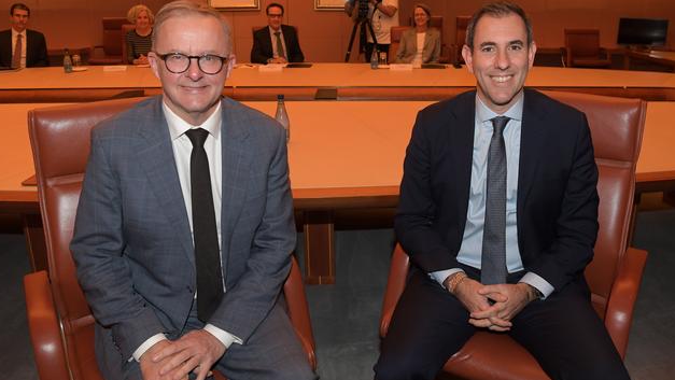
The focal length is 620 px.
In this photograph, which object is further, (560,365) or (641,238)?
(641,238)

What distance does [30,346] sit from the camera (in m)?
2.48

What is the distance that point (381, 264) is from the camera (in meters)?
3.25

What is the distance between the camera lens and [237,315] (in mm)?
1497

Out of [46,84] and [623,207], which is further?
[46,84]

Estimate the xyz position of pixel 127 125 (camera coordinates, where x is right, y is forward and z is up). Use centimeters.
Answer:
(-50, 148, 16)

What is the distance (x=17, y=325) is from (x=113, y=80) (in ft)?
7.60

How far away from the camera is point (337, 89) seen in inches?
158

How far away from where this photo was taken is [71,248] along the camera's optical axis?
4.90 ft

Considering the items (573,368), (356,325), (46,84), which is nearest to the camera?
(573,368)

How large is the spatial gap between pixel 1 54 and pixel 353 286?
16.2 ft

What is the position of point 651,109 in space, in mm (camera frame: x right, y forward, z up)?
(1713, 3344, 440)

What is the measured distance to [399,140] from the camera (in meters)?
2.75

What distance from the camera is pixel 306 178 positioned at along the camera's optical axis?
7.27 ft

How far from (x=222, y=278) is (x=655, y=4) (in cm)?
985

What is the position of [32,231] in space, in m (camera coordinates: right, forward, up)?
(-1.39, 2.82, -0.19)

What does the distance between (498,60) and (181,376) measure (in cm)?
111

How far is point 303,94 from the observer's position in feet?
12.8

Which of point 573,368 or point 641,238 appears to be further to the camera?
point 641,238

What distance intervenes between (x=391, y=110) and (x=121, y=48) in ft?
19.3

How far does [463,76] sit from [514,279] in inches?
125

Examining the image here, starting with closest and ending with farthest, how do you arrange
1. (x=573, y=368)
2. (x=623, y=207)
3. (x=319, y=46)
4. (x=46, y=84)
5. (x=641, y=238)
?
(x=573, y=368) < (x=623, y=207) < (x=641, y=238) < (x=46, y=84) < (x=319, y=46)

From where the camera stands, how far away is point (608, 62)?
8.43 m
